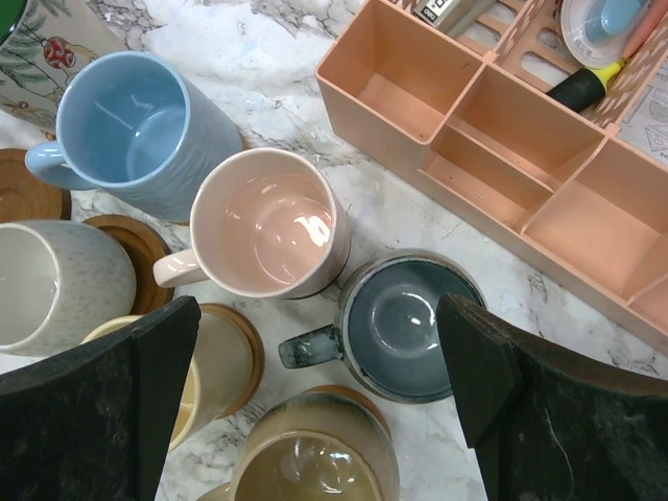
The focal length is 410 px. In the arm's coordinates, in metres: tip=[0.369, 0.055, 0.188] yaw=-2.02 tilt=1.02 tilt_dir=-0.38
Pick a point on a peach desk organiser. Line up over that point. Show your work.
Peach desk organiser: at (555, 195)
Going straight down, the gripper lands at: (338, 305)
Offset right in the image: about 0.132 m
Offset up in the image: about 0.065 m
Image right, in the arm's axes = (cos(yaw), sin(yaw)) = (cos(-2.02), sin(-2.02)) = (-0.434, -0.901)
Image up, in the arm's axes = (-sin(yaw), cos(yaw)) = (0.901, -0.434)
Move = offset right * image right + offset up * image up = 0.132 * (-0.434, -0.901) + 0.065 * (0.901, -0.434) = (0.001, -0.147) m
Target = tip + move = (0.369, 0.055) + (0.001, -0.147) = (0.370, -0.092) m
Length of the move = sqrt(0.001^2 + (-0.147)^2) = 0.147 m
Already lined up (within 0.02 m)? 0.147 >= 0.02, so no
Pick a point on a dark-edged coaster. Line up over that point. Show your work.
Dark-edged coaster: at (144, 245)
Going straight down, the gripper lands at: (338, 305)
Offset right in the image: about -0.165 m
Offset up in the image: about 0.052 m
Image right, in the arm's axes = (cos(yaw), sin(yaw)) = (cos(-2.02), sin(-2.02)) = (-0.434, -0.901)
Image up, in the arm's axes = (-sin(yaw), cos(yaw)) = (0.901, -0.434)
Move = offset right * image right + offset up * image up = -0.165 * (-0.434, -0.901) + 0.052 * (0.901, -0.434) = (0.118, 0.126) m
Target = tip + move = (0.369, 0.055) + (0.118, 0.126) = (0.487, 0.181) m
Length of the move = sqrt(0.118^2 + 0.126^2) = 0.173 m
Already lined up (within 0.02 m)? 0.173 >= 0.02, so no
